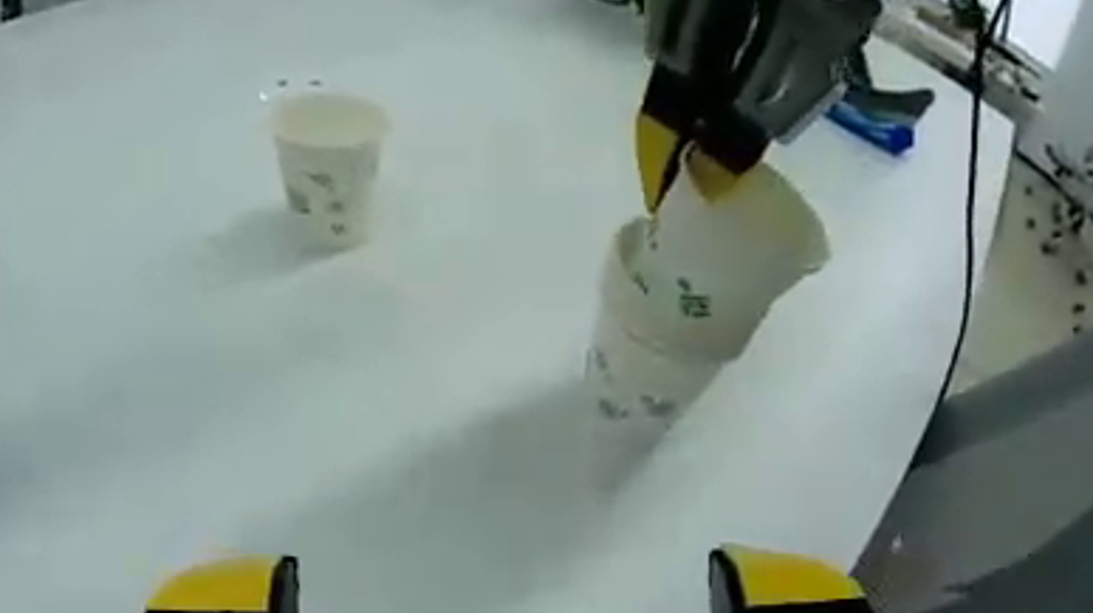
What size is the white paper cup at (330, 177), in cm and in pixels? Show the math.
Real span ≈ 10.1 cm
Endpoints: (330, 94), (330, 247)
Apparent span = 247 − 94 = 153 px
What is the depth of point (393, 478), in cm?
27.4
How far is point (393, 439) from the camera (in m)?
0.291
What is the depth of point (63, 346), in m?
0.288
